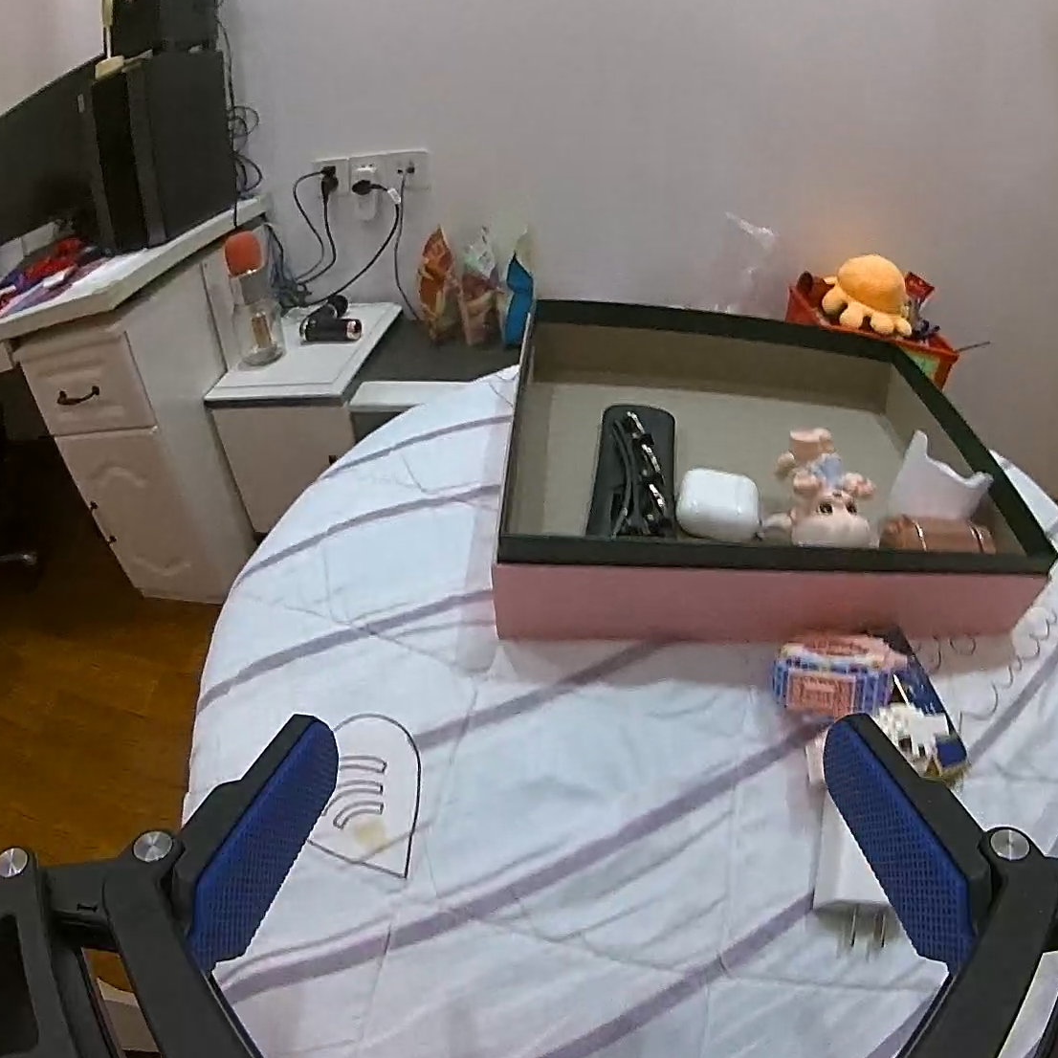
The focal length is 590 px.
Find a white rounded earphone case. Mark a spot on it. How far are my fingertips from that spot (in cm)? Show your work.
Where the fingertips would meet: at (573, 703), depth ≈ 13.1 cm
White rounded earphone case: at (719, 506), depth ≈ 29.0 cm
Forward = object depth - fingertip depth = 29.0 - 13.1 = 15.9 cm
Right of the fingertips ≈ 7.3 cm
Down from the fingertips ≈ -5.6 cm
Straight-line distance = sqrt(forward^2 + right^2 + down^2) = sqrt(15.9^2 + 7.3^2 + (-5.6)^2) = 18.4 cm
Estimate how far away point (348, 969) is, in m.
0.15
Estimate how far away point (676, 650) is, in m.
0.25
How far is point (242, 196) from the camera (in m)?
0.97
